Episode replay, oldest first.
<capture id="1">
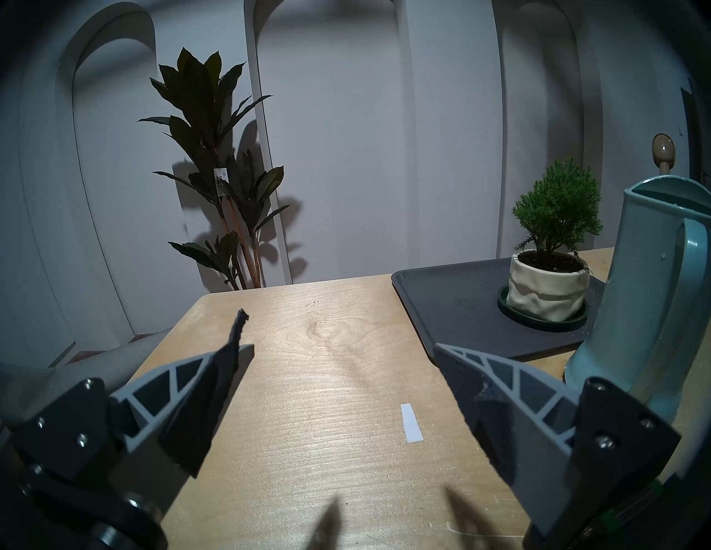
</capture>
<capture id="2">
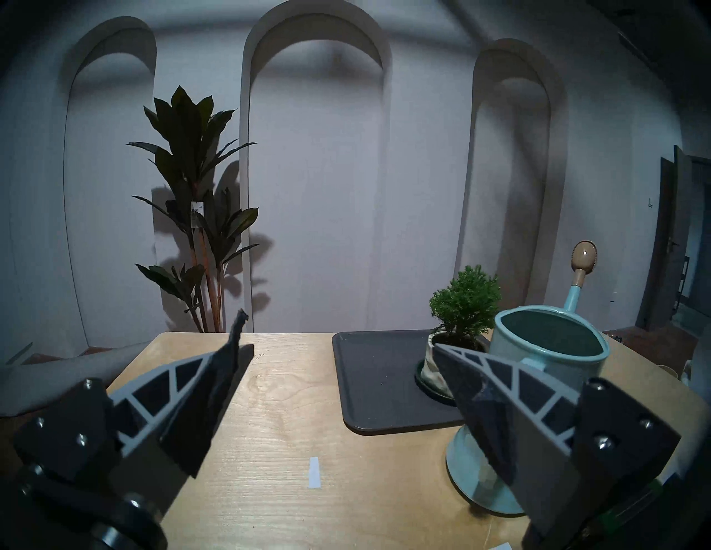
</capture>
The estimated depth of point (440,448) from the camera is 34.6 centimetres.
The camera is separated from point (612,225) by 181.0 centimetres.
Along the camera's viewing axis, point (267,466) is 30.7 centimetres out.
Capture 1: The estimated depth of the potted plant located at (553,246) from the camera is 34.0 centimetres.
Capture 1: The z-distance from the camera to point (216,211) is 140.4 centimetres.
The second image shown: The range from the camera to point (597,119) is 157.5 centimetres.
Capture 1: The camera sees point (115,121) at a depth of 133.8 centimetres.
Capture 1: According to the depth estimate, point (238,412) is 27.7 centimetres from the camera.
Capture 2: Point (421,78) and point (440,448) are 170.3 centimetres apart.
